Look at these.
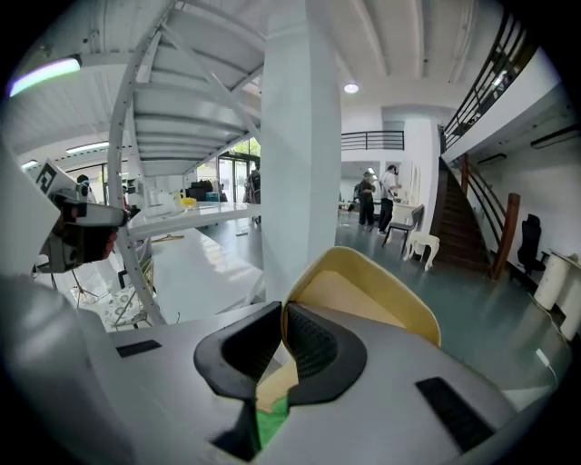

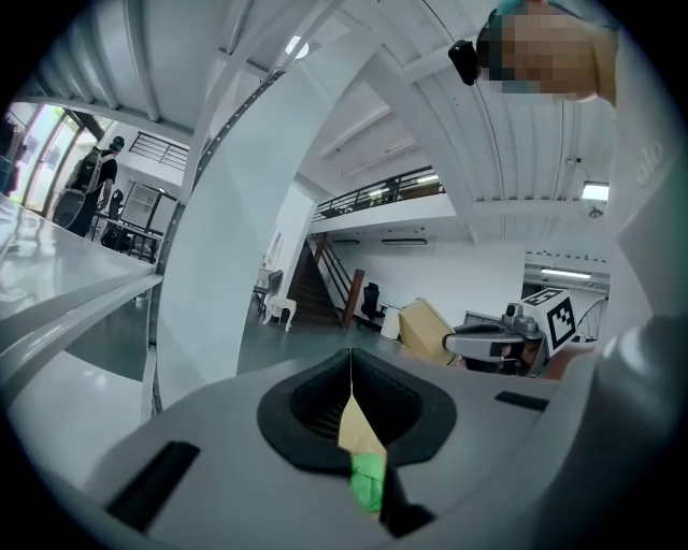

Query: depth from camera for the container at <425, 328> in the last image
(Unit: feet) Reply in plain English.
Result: Somewhere near 0.7 ft.
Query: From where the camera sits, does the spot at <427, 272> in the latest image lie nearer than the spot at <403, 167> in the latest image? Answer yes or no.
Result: Yes
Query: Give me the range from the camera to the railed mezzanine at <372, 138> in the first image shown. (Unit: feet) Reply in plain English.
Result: Estimated at 12.9 ft.
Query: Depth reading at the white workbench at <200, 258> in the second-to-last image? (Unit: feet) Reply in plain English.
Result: Looks like 3.1 ft.
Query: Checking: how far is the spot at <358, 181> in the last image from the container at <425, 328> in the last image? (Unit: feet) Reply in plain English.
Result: Approximately 19.9 ft.
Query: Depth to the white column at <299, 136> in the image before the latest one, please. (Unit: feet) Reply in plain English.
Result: Looks like 1.1 ft.
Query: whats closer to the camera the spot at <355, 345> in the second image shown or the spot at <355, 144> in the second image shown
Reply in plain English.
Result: The closer one is the spot at <355, 345> in the second image shown.
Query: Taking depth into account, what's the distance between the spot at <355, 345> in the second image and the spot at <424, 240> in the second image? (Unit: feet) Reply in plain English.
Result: Looks like 8.5 ft.
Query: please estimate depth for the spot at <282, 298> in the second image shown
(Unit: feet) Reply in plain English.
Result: Roughly 7.7 ft from the viewpoint.
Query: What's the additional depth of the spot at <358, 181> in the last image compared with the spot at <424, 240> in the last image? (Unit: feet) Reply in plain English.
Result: The spot at <358, 181> in the last image sits 6.5 ft further back.
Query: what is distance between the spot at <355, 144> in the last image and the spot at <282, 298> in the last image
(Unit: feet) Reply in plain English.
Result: It comes to 16.7 ft.
